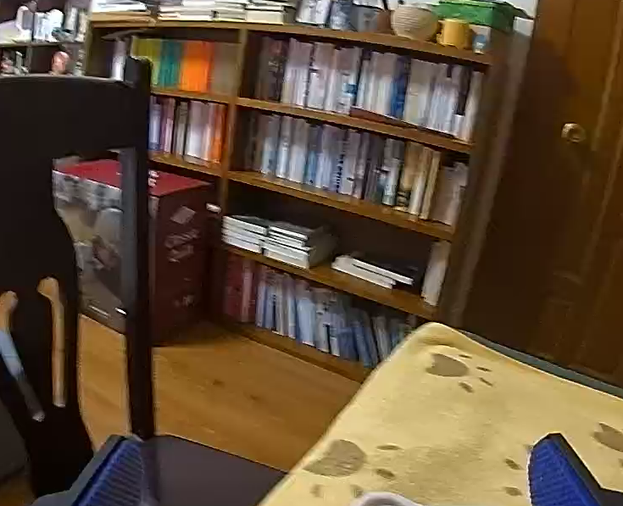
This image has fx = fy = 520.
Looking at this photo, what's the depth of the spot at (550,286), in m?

About 1.587 metres.

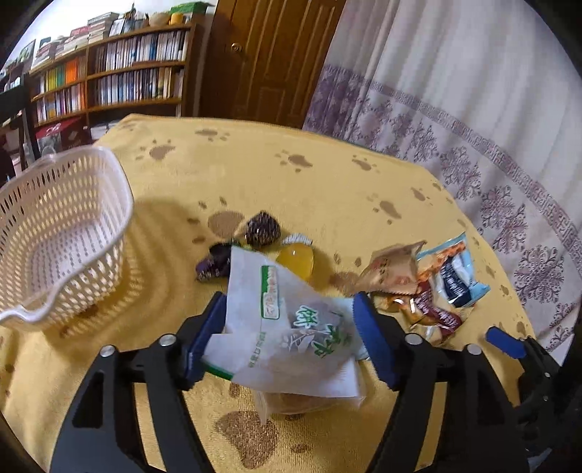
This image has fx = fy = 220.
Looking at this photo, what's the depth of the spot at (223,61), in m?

About 1.117 metres.

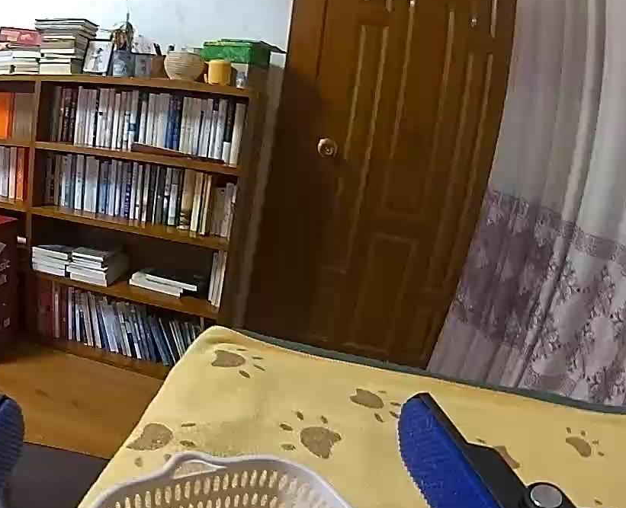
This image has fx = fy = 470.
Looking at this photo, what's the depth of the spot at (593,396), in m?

About 0.952 metres.

